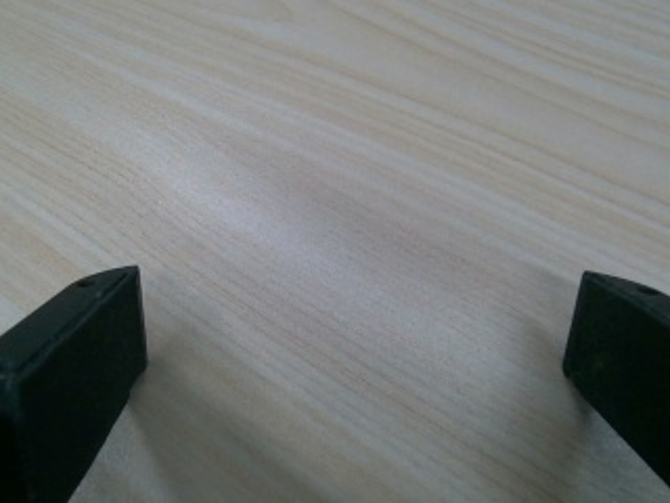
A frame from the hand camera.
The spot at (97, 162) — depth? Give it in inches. Roughly 4.7 in.
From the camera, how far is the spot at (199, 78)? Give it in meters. Its depth is about 0.137 m.
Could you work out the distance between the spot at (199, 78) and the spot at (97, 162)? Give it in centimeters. roughly 4.0 cm
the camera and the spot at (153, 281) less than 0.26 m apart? yes
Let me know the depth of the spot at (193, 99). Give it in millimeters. The spot at (193, 99) sits about 133 mm away.
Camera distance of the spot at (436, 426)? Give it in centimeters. The depth is 9.5 cm.
